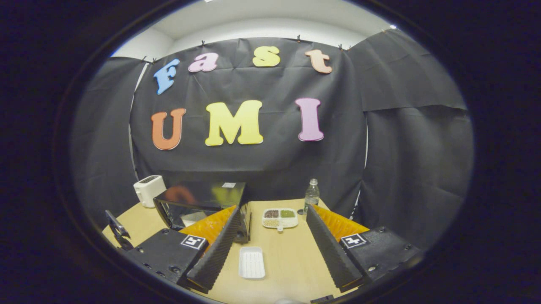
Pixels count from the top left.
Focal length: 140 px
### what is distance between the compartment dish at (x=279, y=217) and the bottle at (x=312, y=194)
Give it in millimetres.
Straight line: 190 mm.

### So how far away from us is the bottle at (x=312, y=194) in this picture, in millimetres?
Roughly 505 mm.

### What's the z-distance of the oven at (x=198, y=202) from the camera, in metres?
Close to 0.368 m.

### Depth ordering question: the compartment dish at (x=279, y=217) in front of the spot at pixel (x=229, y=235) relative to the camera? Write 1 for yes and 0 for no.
0

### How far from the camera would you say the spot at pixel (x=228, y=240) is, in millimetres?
About 91 mm from the camera.

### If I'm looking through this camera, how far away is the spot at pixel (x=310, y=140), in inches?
I'd say 30.4 in.

